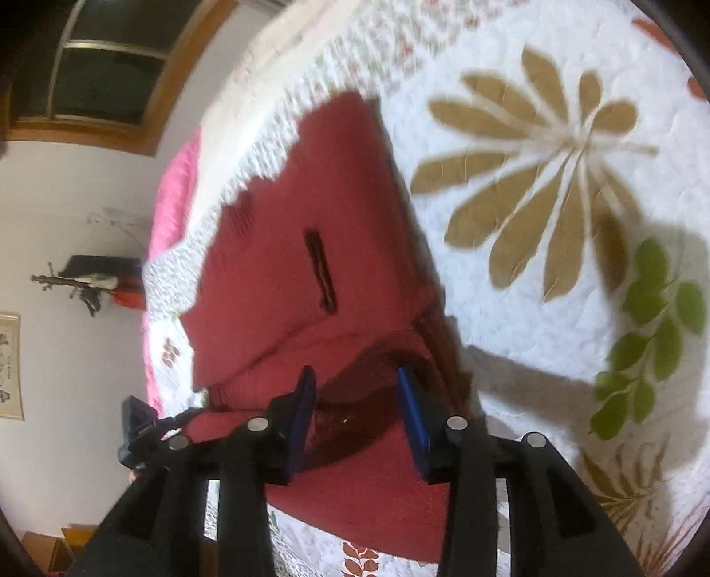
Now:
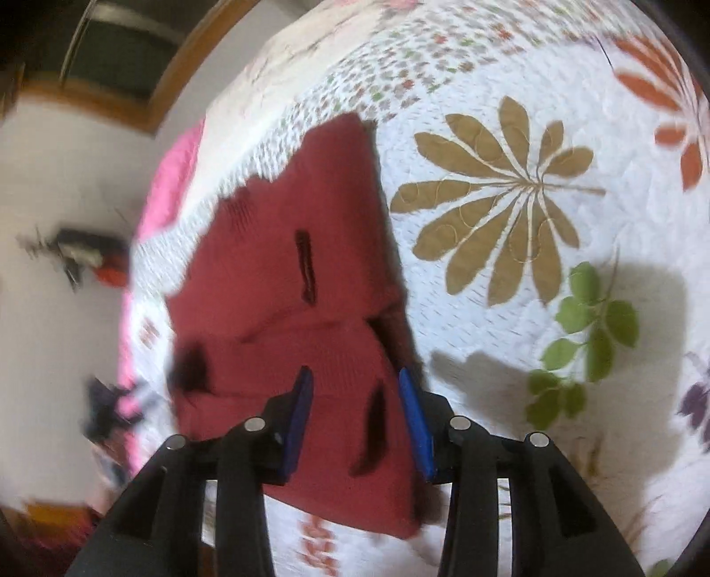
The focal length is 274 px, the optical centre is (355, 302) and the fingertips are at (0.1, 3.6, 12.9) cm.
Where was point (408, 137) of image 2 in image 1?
[419, 107]
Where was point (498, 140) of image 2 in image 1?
[528, 97]
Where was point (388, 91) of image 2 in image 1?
[387, 61]
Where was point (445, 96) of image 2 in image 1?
[454, 56]
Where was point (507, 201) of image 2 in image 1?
[554, 168]
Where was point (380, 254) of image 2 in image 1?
[405, 248]
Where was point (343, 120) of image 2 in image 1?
[340, 100]
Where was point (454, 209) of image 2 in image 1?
[490, 183]
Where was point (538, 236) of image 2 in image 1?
[595, 209]
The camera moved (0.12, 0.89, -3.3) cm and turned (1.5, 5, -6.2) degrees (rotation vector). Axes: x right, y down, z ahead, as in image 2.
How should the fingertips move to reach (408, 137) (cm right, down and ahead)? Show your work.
In image 1: (419, 107)
Lens distortion: too large to triangulate
Depth ≈ 17.3 cm
Right of the camera ≈ 3.9 cm
Down from the camera ≈ -12.2 cm
Offset = (right, down, depth) − fingertips = (3.9, -12.2, 17.3) − (0.1, 3.6, 12.9) = (3.8, -15.8, 4.4) cm
Between the fingers? no
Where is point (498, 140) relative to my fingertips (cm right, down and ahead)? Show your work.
In image 1: (528, 97)
Lens distortion: too large to triangulate
Depth ≈ 12.6 cm
Right of the camera ≈ 8.6 cm
Down from the camera ≈ -9.7 cm
Offset = (right, down, depth) − fingertips = (8.6, -9.7, 12.6) − (0.1, 3.6, 12.9) = (8.5, -13.3, -0.3) cm
Between the fingers? no
